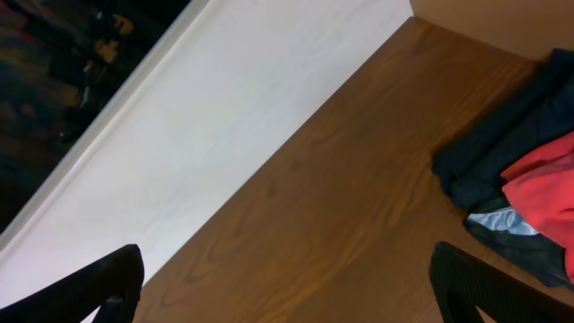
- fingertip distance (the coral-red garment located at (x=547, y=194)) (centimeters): 38.8
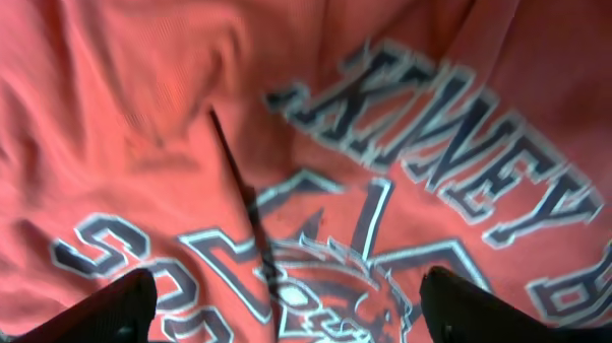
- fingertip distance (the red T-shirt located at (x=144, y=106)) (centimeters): 7.1
